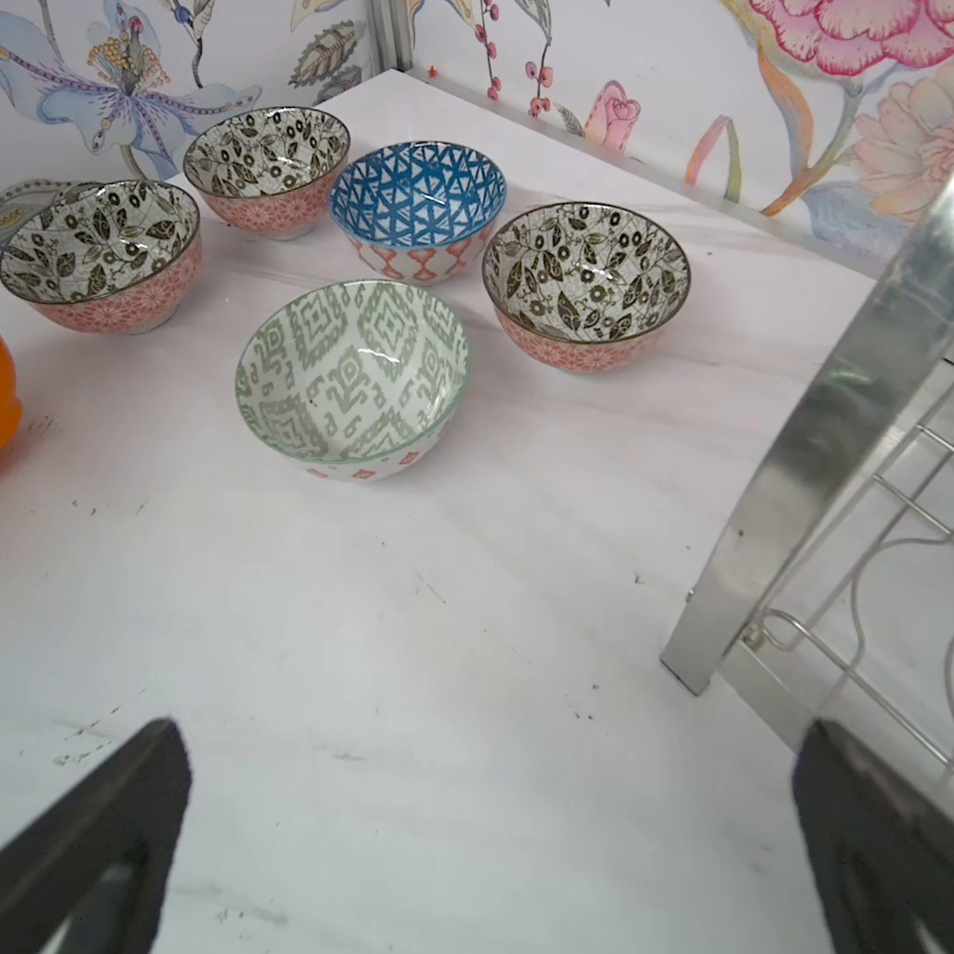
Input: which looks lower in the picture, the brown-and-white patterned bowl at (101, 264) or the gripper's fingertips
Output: In the picture, the gripper's fingertips appear lower than the brown-and-white patterned bowl at (101, 264).
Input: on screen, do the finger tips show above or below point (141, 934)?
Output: In the image, the finger tips are above point (141, 934).
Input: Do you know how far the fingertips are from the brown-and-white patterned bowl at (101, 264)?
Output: Close to 449 millimeters.
